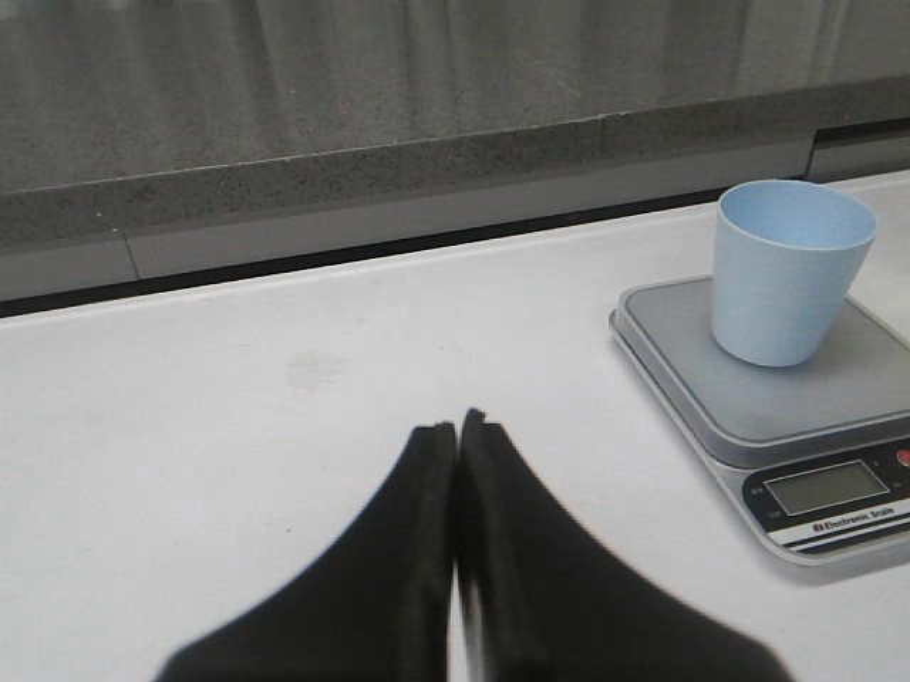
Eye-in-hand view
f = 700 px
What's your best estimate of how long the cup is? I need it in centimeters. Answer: 10.2 centimeters.
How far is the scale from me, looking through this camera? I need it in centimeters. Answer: 35.1 centimeters.
